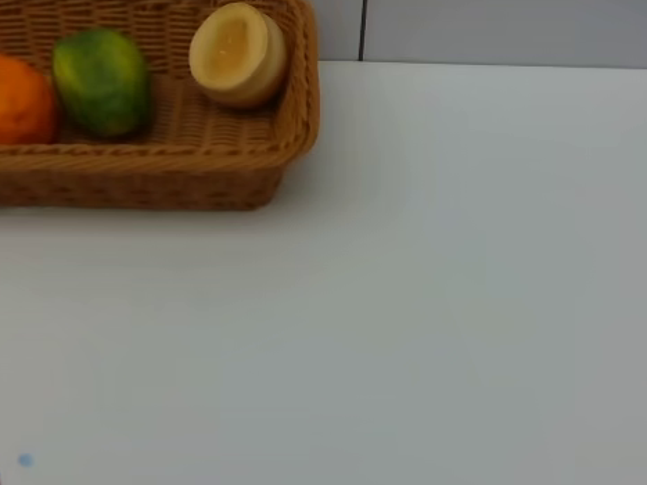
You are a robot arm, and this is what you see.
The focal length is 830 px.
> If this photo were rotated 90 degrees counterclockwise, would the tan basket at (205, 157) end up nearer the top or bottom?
bottom
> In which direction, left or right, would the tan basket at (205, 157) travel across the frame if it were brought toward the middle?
right
